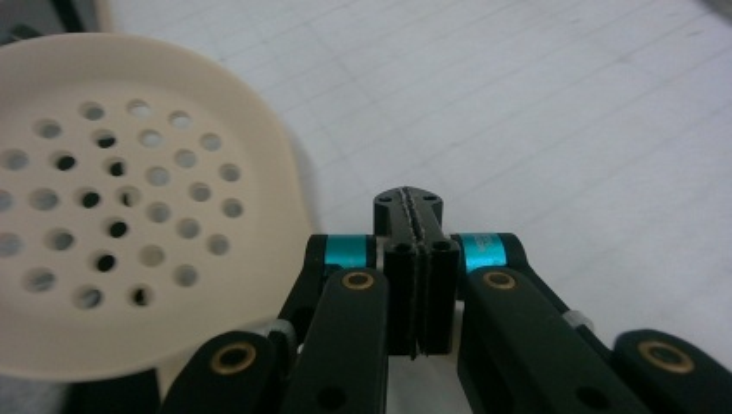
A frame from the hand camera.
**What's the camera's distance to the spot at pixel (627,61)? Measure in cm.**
14.3 cm

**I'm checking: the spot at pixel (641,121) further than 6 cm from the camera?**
Yes

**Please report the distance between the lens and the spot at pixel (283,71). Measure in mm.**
180 mm

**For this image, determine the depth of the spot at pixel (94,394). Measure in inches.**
3.6 in

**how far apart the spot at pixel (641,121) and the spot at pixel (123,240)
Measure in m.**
0.169 m

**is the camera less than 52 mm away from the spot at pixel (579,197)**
No

